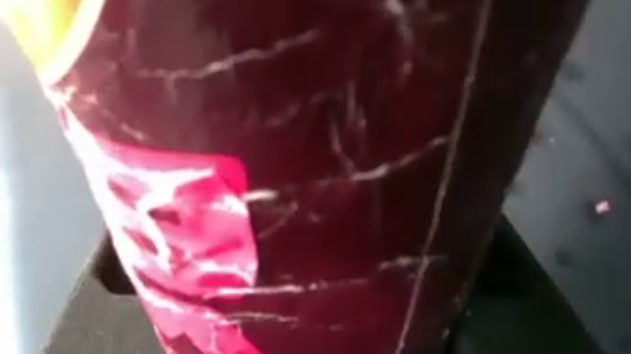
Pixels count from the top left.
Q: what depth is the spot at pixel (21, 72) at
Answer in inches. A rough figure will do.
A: 10 inches
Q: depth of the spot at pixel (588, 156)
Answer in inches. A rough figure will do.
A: 6 inches
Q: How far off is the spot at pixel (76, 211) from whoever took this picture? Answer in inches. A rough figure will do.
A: 9 inches
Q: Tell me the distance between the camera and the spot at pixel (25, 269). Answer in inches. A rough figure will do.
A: 8 inches
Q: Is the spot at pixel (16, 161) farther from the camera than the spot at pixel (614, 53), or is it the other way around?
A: The spot at pixel (16, 161)
